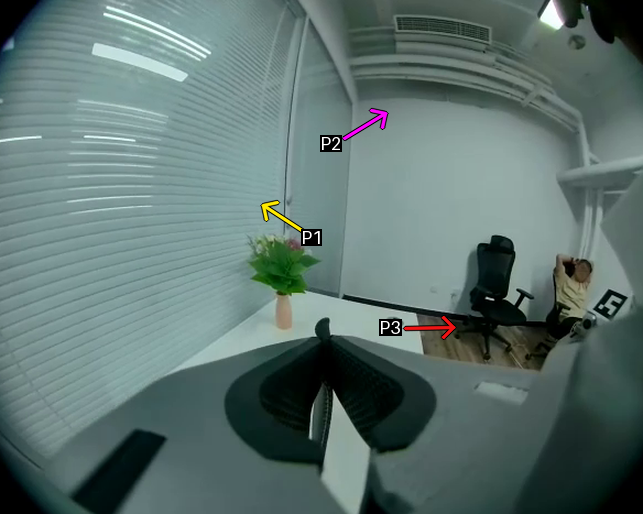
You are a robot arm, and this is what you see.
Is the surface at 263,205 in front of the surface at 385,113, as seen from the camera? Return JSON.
{"estimate": true}
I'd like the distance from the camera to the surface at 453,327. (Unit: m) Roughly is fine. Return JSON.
{"estimate_m": 1.6}
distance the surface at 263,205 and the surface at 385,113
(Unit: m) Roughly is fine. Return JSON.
{"estimate_m": 2.0}
